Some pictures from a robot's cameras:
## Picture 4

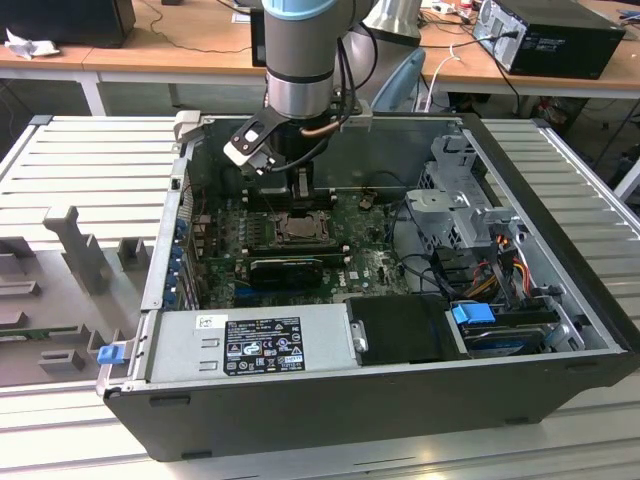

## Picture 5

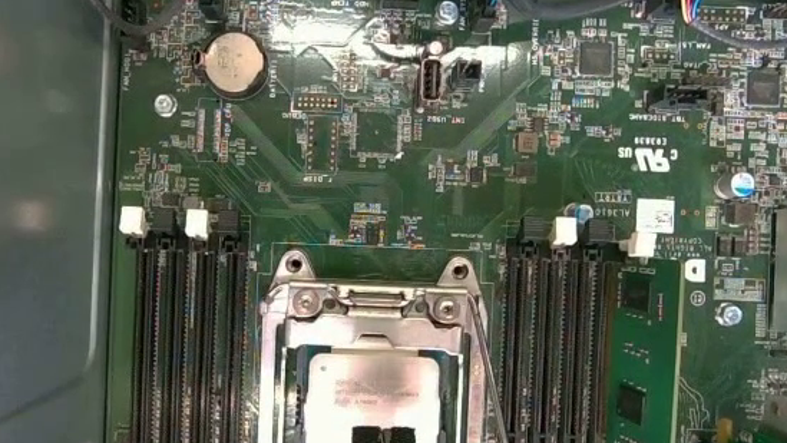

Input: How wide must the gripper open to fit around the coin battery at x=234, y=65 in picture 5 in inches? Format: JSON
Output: {"estimate_in": 0.9}
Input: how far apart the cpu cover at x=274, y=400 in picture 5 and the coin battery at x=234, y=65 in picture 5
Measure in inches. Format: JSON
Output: {"estimate_in": 4.4}
